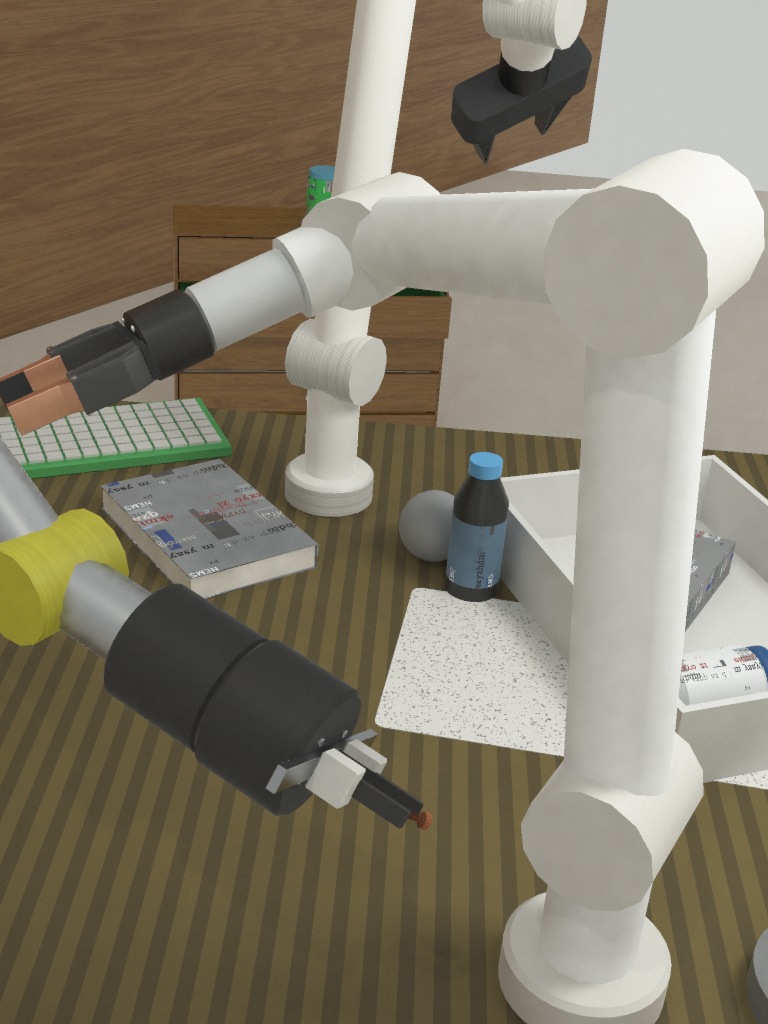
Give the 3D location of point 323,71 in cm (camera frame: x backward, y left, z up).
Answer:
(-435.3, 19.0, 138.4)

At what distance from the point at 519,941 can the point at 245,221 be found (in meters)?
2.34

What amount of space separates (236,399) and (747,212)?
2.48 m

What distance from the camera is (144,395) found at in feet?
11.18

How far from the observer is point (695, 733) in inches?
41.47

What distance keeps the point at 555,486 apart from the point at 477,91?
0.42m

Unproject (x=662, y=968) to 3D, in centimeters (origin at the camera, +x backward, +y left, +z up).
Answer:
(-86.8, -17.5, -28.6)

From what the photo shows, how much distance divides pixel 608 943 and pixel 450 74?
176.43 inches

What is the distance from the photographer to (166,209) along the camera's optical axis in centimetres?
399.1

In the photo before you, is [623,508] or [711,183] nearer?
[711,183]

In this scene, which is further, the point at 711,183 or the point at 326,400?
the point at 326,400

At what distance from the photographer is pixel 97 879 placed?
3.115 ft

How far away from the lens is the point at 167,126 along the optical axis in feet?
12.73

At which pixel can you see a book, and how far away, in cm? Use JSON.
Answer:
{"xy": [208, 528], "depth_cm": 132.3}

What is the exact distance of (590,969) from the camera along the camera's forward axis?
0.85m

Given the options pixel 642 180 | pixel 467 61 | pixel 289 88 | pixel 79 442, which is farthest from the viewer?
pixel 467 61

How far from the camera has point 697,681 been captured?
1099mm

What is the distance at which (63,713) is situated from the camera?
110.5cm
